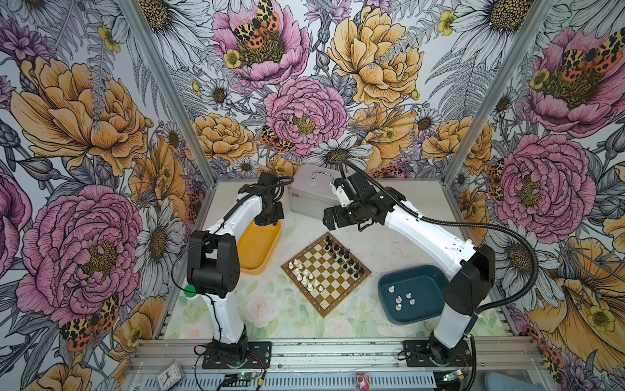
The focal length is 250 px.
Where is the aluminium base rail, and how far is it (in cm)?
(373, 354), 76.9 cm
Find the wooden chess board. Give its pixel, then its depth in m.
(321, 273), 0.913 m
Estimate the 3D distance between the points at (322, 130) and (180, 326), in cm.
89.9
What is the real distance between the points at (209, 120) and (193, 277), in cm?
74.9
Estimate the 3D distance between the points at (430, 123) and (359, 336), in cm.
88.0
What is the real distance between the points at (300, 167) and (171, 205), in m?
0.530
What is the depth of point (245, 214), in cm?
60.4
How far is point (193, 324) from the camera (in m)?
0.808
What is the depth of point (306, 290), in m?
0.866
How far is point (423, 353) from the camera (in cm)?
74.7
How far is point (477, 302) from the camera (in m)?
0.479
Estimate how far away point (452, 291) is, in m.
0.492
